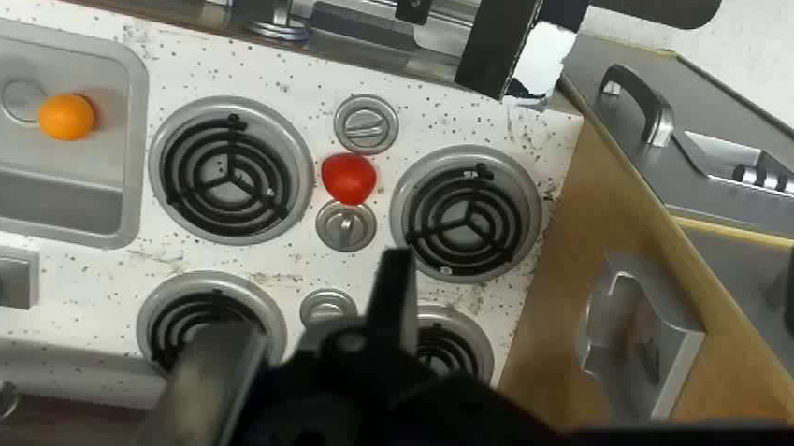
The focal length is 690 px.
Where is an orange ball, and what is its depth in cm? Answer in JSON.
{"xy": [66, 110], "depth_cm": 58.1}
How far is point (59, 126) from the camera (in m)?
0.583
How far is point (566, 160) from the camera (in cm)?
58.6
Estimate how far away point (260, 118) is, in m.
0.548
